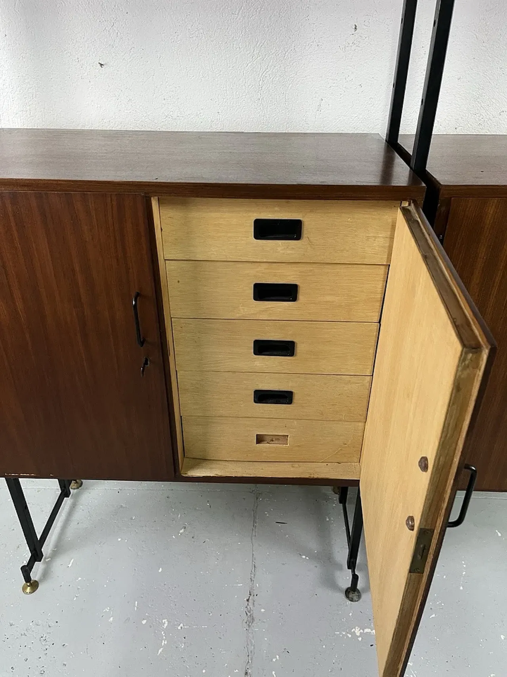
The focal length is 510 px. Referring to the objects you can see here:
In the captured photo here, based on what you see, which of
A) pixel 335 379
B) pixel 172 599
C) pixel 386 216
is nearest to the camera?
pixel 386 216

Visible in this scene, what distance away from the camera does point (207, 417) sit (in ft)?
4.28

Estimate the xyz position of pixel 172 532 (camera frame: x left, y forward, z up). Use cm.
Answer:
(26, 165, -63)

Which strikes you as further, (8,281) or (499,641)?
(499,641)

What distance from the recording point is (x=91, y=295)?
3.59 feet

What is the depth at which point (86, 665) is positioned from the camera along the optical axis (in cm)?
130

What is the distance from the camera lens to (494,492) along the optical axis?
182cm

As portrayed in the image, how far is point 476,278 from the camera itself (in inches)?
42.2

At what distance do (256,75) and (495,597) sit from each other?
5.35 ft

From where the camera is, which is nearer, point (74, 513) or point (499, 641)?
point (499, 641)

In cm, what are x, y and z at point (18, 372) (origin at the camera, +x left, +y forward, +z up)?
(56, 121, -8)

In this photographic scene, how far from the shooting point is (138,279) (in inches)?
42.0

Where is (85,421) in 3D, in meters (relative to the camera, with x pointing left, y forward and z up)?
(0.42, 1.27, -0.21)

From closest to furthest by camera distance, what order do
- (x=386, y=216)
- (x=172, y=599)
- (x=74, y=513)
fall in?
1. (x=386, y=216)
2. (x=172, y=599)
3. (x=74, y=513)

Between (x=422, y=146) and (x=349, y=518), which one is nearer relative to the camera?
(x=422, y=146)

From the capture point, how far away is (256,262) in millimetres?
1067

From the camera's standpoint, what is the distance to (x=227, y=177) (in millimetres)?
1012

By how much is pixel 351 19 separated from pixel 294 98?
0.24 m

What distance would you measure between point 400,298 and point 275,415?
50cm

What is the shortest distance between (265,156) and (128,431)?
29.5 inches

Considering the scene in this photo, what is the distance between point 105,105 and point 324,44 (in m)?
0.64

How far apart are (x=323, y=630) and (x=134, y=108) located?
156 centimetres

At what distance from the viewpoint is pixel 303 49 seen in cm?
138
